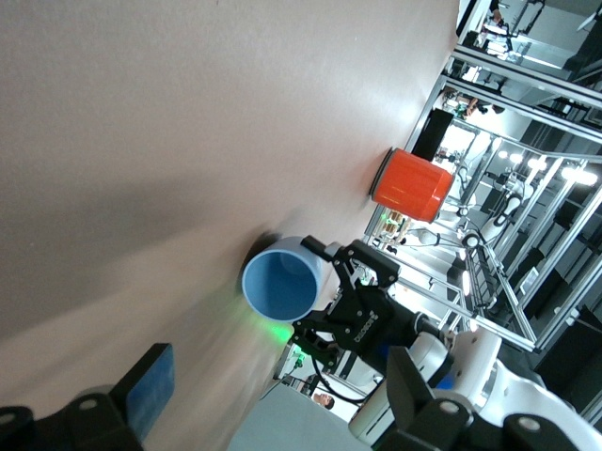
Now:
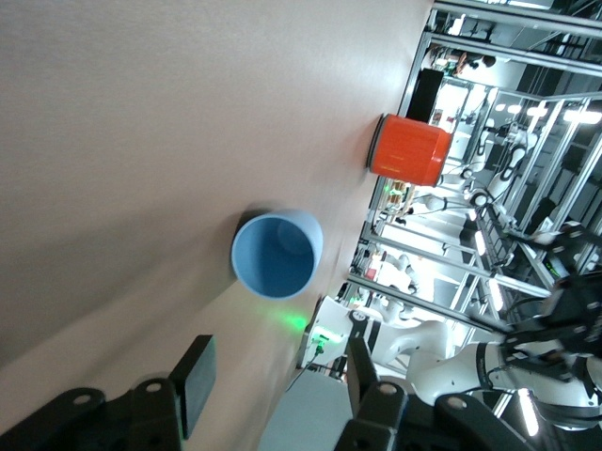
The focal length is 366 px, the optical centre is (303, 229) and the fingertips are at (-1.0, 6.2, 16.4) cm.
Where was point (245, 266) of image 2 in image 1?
[252, 290]
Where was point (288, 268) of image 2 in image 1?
[287, 290]
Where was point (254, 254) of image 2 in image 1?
[261, 279]
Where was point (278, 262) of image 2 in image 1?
[279, 283]
